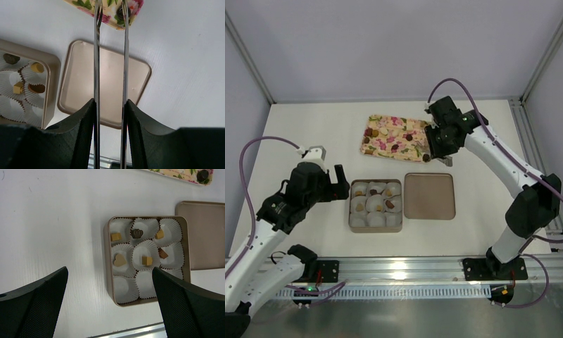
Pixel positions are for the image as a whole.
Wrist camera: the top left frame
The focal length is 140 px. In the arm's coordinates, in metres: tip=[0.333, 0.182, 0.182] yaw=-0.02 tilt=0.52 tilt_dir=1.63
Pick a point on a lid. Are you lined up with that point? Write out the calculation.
Lid: pixel (105, 81)
Where the gripper would land: (115, 66)
Offset right in the image ≈ -0.021 m
Offset up in the image ≈ -0.036 m
Image right, in the arm's axes = (cos(yaw), sin(yaw)) = (cos(-0.02), sin(-0.02)) = (1.000, -0.020)
Image up, in the arm's axes = (-sin(yaw), cos(yaw)) = (0.020, 1.000)
Move = offset right * image right + offset up * image up = -0.021 * (1.000, -0.020) + (-0.036) * (0.020, 1.000) = (-0.022, -0.036) m
New position = tip + move = (0.333, 0.182) + (-0.022, -0.036) = (0.311, 0.146) m
Length of the move = sqrt((-0.022)^2 + (-0.036)^2) = 0.042 m
Lined up (within 0.02 m)? 0.042 >= 0.02, so no
